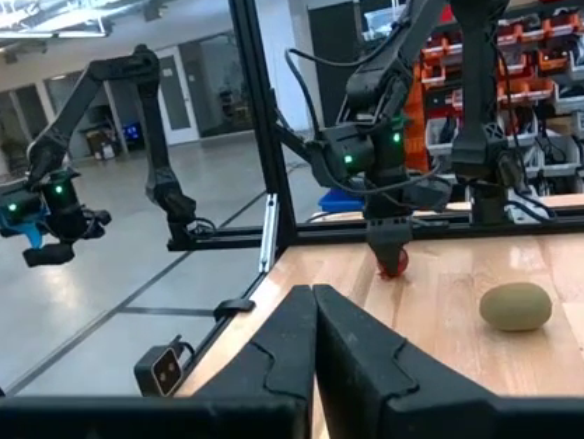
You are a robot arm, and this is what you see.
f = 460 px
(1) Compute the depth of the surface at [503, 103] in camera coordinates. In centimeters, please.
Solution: Around 218cm.
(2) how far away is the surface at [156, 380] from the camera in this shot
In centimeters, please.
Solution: Maybe 48cm.
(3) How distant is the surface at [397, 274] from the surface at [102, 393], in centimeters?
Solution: About 171cm, straight-line.
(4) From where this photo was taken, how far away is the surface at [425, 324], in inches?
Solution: That's 22in.
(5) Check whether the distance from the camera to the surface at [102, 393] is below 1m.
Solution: No.
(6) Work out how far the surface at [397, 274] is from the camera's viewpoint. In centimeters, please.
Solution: Estimated at 68cm.
